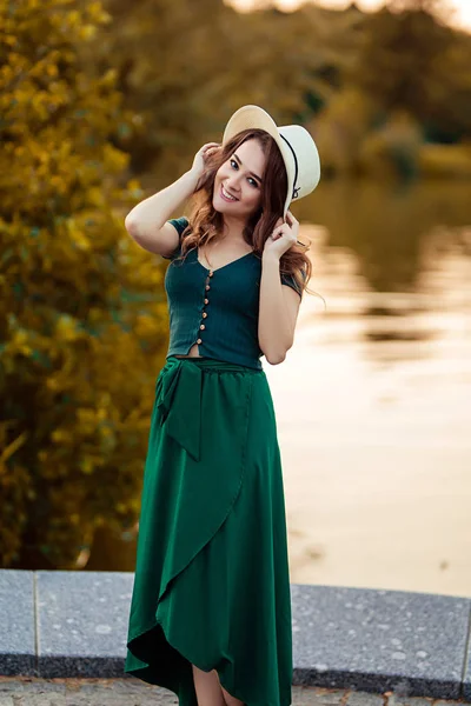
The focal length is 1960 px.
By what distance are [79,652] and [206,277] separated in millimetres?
1698

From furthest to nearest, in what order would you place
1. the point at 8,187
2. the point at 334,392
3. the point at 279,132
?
the point at 334,392, the point at 8,187, the point at 279,132

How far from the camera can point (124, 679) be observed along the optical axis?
6.30 meters

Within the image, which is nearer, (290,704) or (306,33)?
(290,704)

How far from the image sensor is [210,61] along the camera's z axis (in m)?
35.5

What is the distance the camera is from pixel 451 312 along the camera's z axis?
75.3 ft

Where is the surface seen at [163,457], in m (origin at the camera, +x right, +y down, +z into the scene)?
(-0.19, 0.27, 5.09)

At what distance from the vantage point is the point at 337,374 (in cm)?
1734

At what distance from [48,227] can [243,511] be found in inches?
152

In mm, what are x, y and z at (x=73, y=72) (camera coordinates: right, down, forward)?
(-777, -1348, 9428)

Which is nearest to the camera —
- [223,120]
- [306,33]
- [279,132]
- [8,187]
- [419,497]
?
[279,132]

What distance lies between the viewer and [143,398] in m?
9.53

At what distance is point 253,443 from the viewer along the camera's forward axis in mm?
5032

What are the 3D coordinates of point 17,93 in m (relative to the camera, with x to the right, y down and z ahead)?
(-0.97, -1.15, 8.72)

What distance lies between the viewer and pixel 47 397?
8773 mm

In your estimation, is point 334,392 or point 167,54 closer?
point 334,392

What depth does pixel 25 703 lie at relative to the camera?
5.98 meters

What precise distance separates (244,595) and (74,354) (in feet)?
12.4

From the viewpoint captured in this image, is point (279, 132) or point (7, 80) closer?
point (279, 132)

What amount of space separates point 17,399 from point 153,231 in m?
3.81

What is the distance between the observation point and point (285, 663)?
5.35 metres

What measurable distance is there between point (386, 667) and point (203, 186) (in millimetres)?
1805

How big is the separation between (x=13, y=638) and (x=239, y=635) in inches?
58.3
